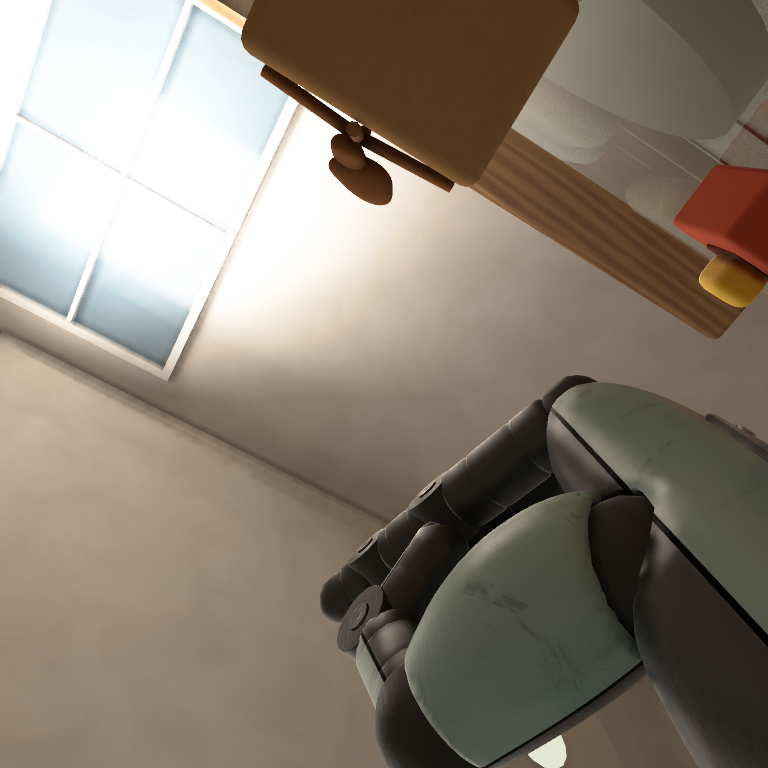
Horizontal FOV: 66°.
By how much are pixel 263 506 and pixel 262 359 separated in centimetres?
75.8

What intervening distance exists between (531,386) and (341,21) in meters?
2.948

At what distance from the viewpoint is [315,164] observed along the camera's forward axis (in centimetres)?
272.1

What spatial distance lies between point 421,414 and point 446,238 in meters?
0.940

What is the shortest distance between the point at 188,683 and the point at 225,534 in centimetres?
76.3

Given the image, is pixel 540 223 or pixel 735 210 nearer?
pixel 735 210

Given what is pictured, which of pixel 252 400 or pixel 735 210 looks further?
pixel 252 400

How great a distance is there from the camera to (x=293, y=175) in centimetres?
274.3

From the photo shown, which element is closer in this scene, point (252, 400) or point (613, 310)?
point (613, 310)

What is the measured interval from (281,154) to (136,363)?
1.305 meters

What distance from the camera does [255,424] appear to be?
3253 mm

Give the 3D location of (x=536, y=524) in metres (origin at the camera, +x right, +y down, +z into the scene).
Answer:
(0.020, 0.018, 0.078)

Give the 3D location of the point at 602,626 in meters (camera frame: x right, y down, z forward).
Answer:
(0.026, 0.029, 0.070)

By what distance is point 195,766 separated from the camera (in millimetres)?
1820

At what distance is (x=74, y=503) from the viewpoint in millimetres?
2409

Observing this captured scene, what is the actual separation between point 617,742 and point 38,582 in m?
2.740

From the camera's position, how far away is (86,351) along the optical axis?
311.6 cm

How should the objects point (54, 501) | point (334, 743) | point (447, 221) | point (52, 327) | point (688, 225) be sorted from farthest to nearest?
point (52, 327) > point (447, 221) > point (54, 501) > point (334, 743) > point (688, 225)

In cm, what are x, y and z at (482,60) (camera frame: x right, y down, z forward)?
(4.8, -15.7, 28.8)

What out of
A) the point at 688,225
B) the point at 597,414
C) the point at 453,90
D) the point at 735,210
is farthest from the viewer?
the point at 688,225

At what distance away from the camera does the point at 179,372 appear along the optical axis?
3146mm

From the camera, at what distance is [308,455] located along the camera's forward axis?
331.9 cm

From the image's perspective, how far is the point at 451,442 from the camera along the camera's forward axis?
3.259 meters
